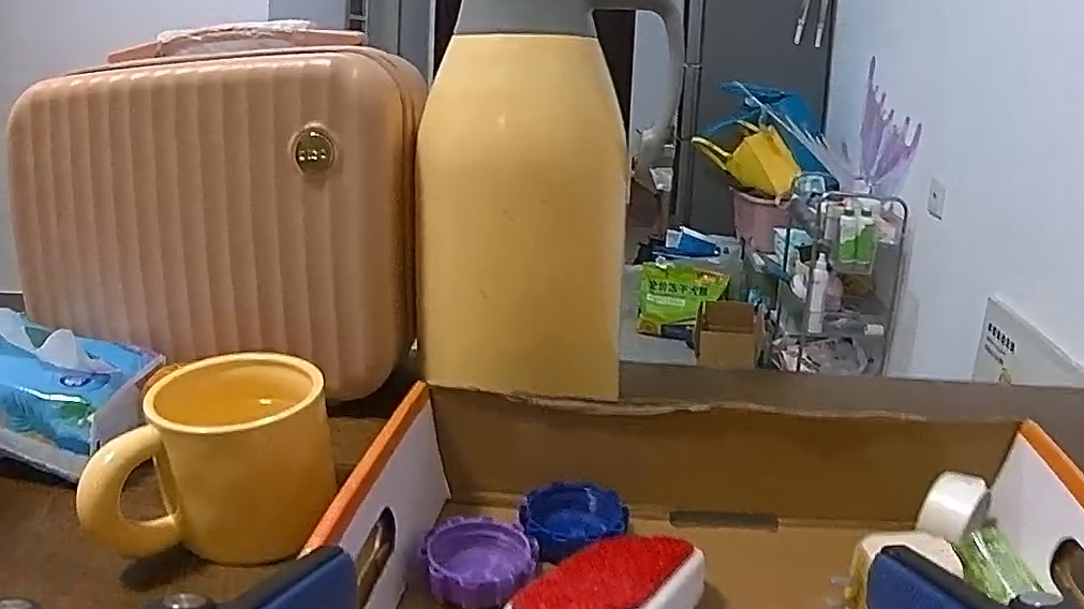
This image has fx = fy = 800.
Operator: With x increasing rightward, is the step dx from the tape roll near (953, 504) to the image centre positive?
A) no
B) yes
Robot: A)
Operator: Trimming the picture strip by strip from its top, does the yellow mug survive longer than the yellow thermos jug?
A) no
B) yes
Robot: B)
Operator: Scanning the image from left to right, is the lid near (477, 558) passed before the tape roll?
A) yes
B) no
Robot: A)
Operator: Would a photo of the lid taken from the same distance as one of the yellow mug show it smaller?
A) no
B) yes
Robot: B)
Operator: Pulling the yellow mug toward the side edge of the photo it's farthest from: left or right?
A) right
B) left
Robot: A)
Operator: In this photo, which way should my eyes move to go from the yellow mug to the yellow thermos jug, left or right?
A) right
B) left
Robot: A)
